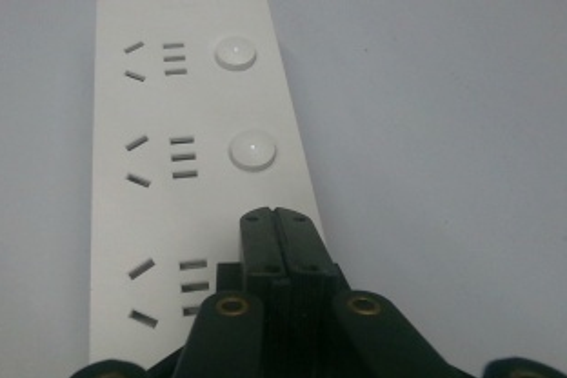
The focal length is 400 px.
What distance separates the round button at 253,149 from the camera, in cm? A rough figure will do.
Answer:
It's roughly 13 cm from the lens.
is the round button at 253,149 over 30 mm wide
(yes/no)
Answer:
no
